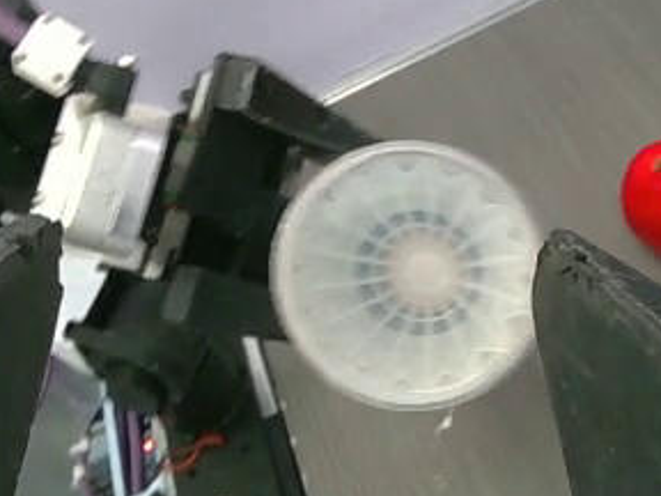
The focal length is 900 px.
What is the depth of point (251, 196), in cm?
35.5
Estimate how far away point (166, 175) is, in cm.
32.9
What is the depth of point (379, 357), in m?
0.234
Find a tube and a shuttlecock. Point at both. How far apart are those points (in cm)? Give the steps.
Tube: at (301, 329), depth ≈ 22.9 cm
Shuttlecock: at (409, 269), depth ≈ 24.2 cm
Gap across the image ≈ 3.2 cm
Depth gap = 24.2 - 22.9 = 1.3 cm
Total distance = √(gap across the image² + depth gap²) = √(3.2² + 1.3²) = 3.5 cm
